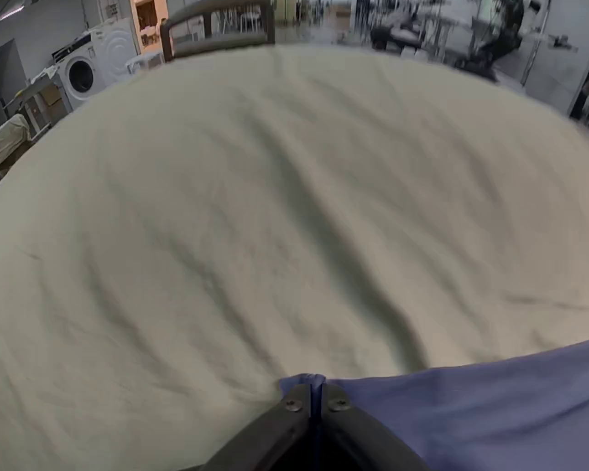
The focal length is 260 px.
### Please tell me the depth of pixel (107,240) as seen from the camera. [millimetres] Number only.
190

### Can you tell how far pixel (247,384) is from the camera (millimetres)? Number only.
122

### Give me the range from the camera to pixel (117,140). [millimetres] Number only.
322

### Is pixel (318,219) or is pixel (198,281) the farther one from the camera?
pixel (318,219)

### Say which is more distant from the camera: pixel (447,78) or pixel (198,390).
pixel (447,78)

